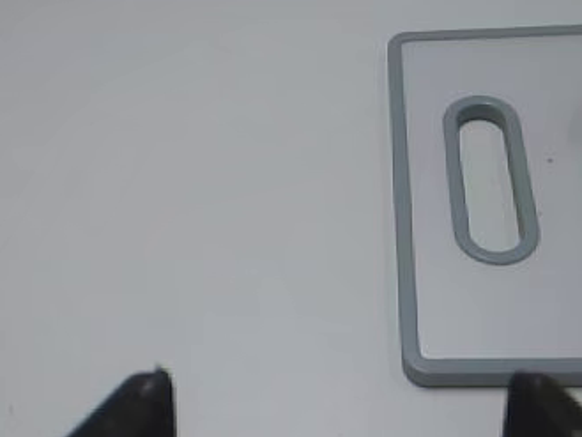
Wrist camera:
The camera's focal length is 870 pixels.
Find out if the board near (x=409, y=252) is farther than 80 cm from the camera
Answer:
No
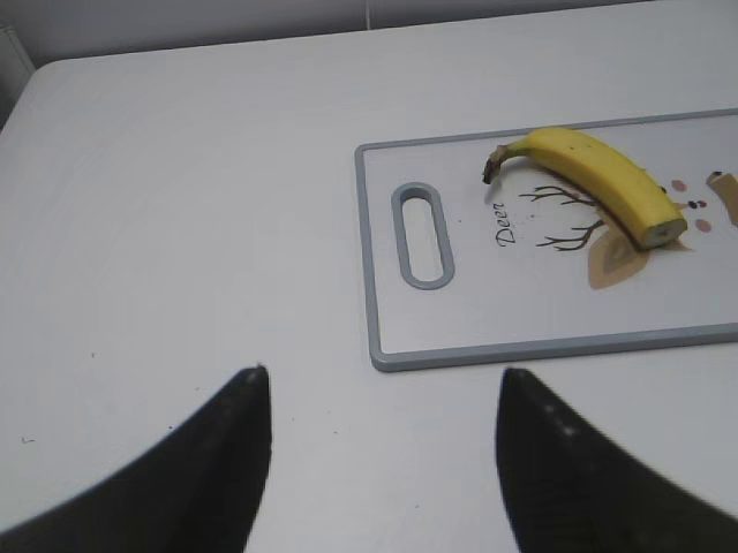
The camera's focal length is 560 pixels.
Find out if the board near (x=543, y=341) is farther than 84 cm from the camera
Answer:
No
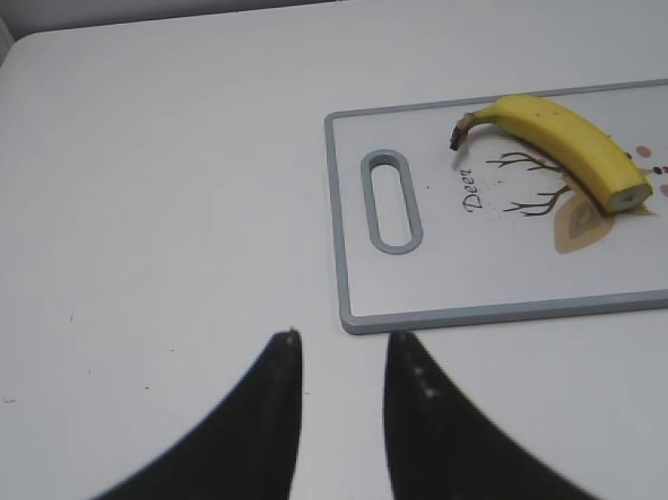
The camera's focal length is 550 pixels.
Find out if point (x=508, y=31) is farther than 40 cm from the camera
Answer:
Yes
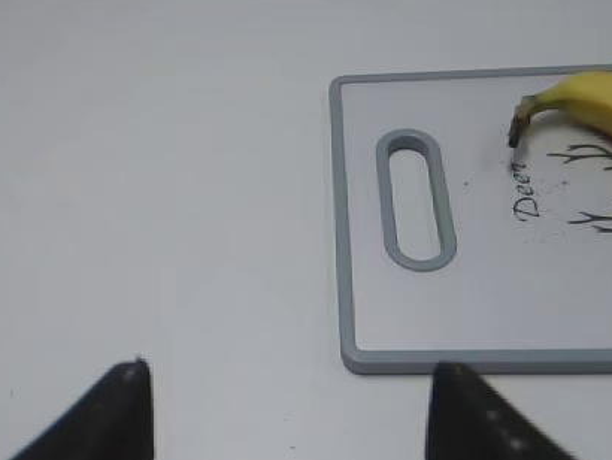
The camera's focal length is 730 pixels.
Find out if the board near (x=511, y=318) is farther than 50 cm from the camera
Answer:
No
